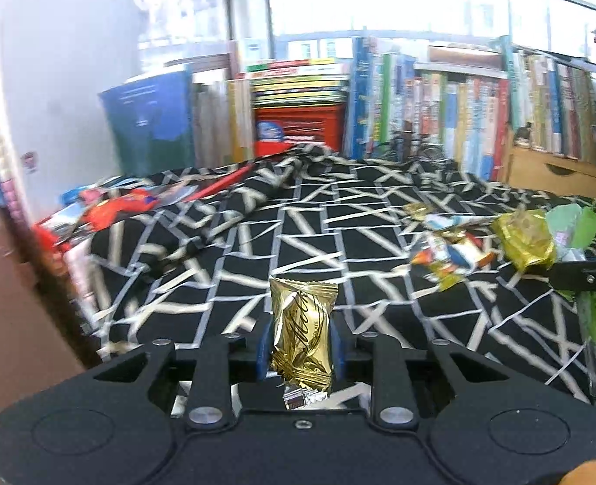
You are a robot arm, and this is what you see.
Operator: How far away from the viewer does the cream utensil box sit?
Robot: I can't find the cream utensil box in this picture.
Operator: Is the red plastic crate at less than 12 inches from the camera?
Robot: no
